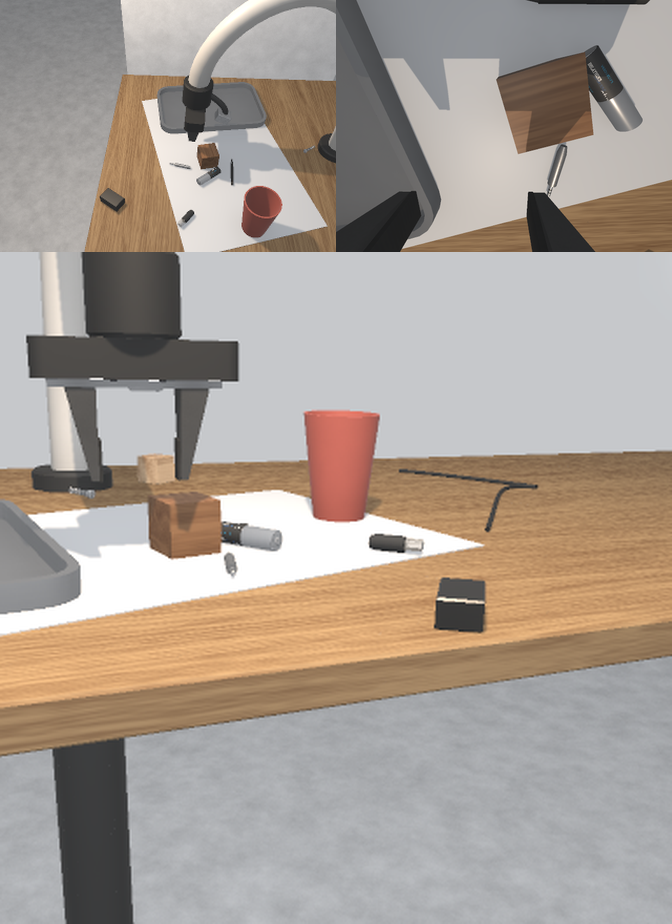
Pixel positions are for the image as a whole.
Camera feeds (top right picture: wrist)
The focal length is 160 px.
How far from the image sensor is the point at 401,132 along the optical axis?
12.4 cm

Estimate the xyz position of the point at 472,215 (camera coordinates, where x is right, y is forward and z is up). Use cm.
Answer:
(-3.4, 16.9, -9.6)

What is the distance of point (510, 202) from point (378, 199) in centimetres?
13.2

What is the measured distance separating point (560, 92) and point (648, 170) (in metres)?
0.139

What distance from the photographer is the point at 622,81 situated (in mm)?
126

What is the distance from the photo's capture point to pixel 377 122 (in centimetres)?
13.2

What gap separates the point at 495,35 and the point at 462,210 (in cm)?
16.5

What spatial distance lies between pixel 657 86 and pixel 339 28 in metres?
0.220

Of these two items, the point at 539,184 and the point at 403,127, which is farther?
the point at 539,184

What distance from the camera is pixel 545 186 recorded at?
0.157 meters

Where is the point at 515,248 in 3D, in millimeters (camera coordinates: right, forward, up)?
(13, 187, -146)

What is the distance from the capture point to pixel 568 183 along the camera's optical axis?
0.156 meters

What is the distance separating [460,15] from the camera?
0.367ft

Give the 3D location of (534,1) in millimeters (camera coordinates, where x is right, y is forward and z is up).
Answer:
(19, 106, 79)

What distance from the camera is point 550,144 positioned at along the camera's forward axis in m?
0.094

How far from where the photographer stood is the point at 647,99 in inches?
5.13

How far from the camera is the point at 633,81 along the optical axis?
12.6 centimetres

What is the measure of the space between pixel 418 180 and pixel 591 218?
178mm

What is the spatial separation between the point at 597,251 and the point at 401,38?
0.956 ft
